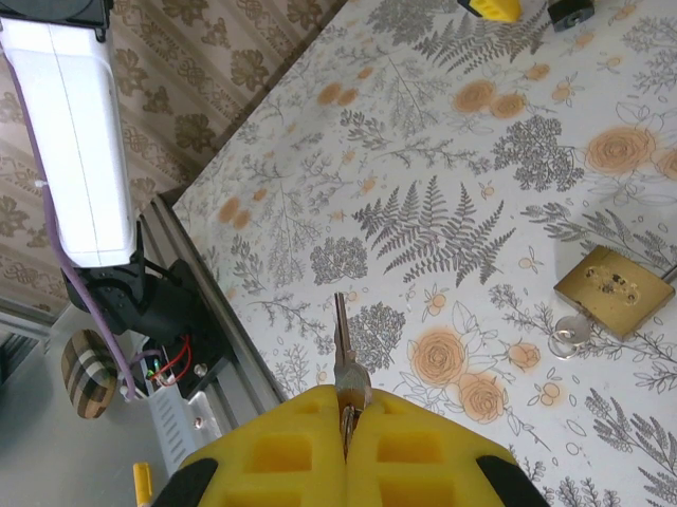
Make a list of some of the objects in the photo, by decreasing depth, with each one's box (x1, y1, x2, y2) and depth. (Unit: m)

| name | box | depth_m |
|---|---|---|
| plaid oval object | [61, 330, 117, 419] | 0.473 |
| yellow cylindrical object | [133, 462, 152, 507] | 0.387 |
| brass padlock | [554, 246, 675, 341] | 0.236 |

